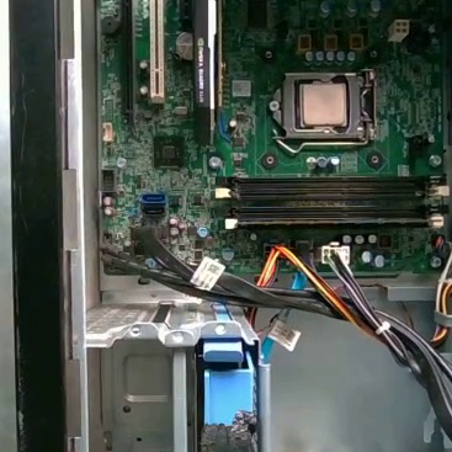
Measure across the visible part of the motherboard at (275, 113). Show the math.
Actual span ≈ 24.3 cm
Endpoints: (101, 113), (442, 113)
Span in pixels = 442 − 101 = 341 px
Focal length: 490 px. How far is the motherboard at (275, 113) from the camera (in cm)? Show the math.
Depth = focal length × actual span ÷ span in pixels = 490 × 24.3 ÷ 341 = 34.9 cm
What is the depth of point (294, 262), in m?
0.308
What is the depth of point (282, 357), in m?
0.367
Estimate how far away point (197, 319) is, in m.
0.235
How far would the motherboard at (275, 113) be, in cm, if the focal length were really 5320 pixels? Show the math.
Depth = focal length × actual span ÷ span in pixels = 5320 × 24.3 ÷ 341 = 379.1 cm
